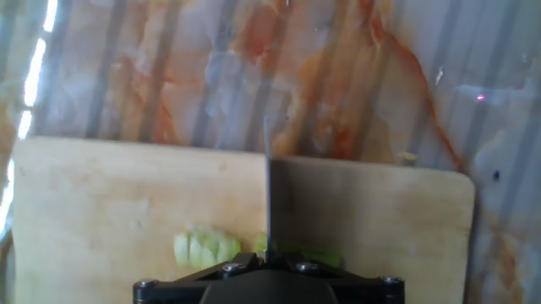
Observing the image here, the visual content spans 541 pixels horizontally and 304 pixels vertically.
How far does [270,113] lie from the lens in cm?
28.9

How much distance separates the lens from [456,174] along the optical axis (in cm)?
27.4

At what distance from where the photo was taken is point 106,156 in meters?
0.274

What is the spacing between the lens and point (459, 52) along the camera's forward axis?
0.281 meters

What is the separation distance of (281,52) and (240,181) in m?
0.100

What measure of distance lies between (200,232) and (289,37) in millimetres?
157

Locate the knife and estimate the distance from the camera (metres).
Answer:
(268,190), 0.269 metres

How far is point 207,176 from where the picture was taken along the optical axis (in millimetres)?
274

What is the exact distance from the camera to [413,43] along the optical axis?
282 millimetres

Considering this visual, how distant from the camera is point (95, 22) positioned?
0.287 meters

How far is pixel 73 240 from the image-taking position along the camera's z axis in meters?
0.280

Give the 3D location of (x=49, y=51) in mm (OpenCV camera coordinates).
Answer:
(-168, -74, 289)

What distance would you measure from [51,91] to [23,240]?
0.112 metres

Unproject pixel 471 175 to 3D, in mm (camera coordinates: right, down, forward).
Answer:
(149, 20, 288)

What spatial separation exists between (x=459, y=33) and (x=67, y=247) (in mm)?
326
